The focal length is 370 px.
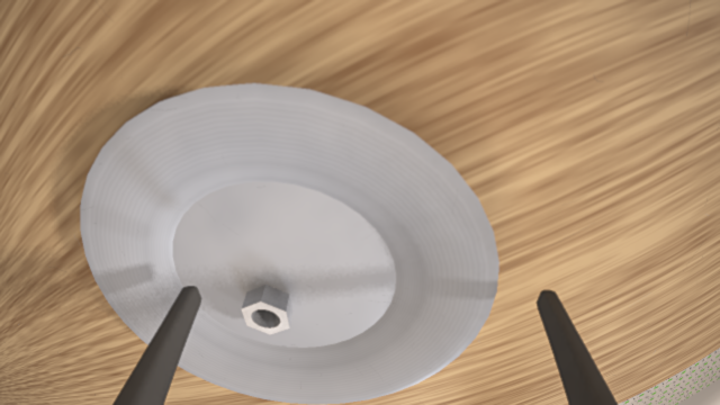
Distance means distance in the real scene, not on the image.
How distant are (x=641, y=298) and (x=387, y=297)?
0.414ft

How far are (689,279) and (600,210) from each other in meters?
0.092

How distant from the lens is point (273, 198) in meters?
0.106

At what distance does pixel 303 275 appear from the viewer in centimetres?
12.3

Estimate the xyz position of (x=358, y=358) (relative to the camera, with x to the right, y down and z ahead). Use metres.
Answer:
(-0.001, 0.063, 0.143)

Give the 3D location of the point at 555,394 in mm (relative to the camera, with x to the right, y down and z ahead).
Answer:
(120, 118, 187)

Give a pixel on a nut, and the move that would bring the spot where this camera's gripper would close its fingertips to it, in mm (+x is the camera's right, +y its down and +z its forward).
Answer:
[270,302], offset (-33, 5, 16)

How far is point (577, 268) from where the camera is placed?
12.7 centimetres

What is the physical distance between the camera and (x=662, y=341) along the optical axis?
6.46 inches

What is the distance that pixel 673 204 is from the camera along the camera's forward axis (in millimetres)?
110

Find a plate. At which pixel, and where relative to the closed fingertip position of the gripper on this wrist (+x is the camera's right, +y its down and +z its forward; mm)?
(295, 230), offset (-22, -20, 8)

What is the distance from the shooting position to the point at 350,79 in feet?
0.299

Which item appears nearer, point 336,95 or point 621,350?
point 336,95

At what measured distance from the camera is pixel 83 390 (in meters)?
0.214

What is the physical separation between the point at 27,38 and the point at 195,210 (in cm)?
8.5

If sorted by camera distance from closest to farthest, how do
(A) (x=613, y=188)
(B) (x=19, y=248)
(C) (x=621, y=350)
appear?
(A) (x=613, y=188), (B) (x=19, y=248), (C) (x=621, y=350)

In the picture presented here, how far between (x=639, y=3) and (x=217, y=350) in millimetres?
194

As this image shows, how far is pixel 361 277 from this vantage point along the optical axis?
12.3 centimetres

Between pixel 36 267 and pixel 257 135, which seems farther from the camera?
pixel 36 267
